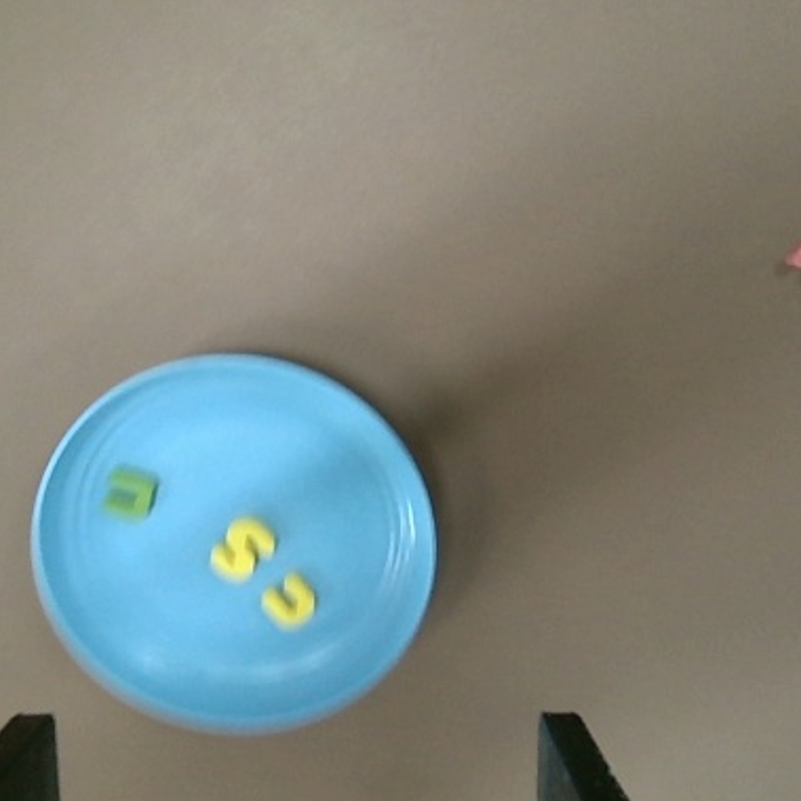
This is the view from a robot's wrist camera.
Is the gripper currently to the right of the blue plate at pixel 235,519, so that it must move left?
Yes.

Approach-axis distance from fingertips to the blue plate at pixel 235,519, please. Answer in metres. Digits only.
0.251

